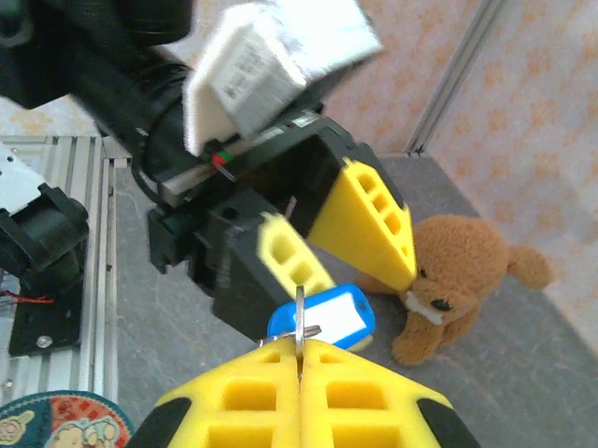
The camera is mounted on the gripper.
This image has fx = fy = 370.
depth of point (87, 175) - 24.1 inches
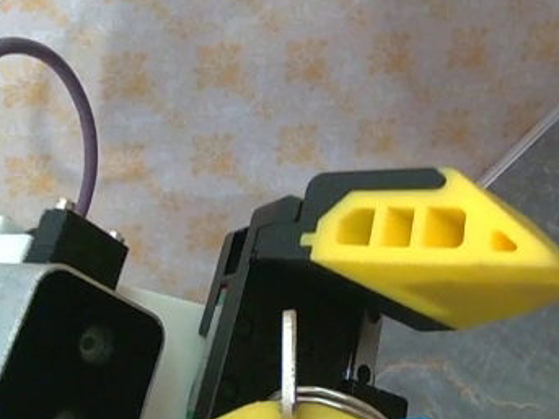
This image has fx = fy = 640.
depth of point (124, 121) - 25.9 inches
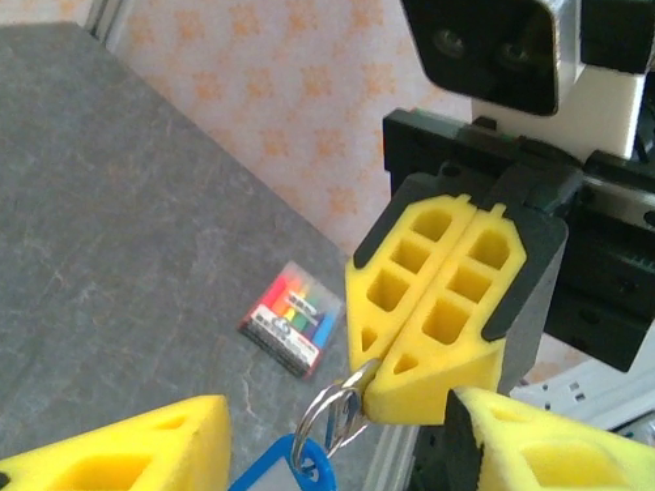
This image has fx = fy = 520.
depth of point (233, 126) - 32.9 inches
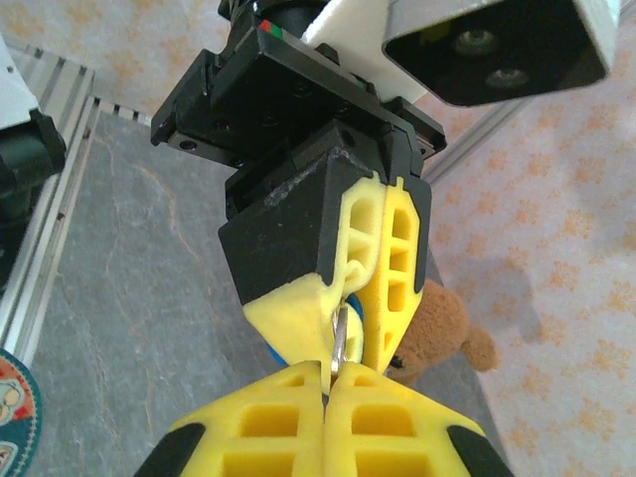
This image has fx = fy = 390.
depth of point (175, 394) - 17.0 inches
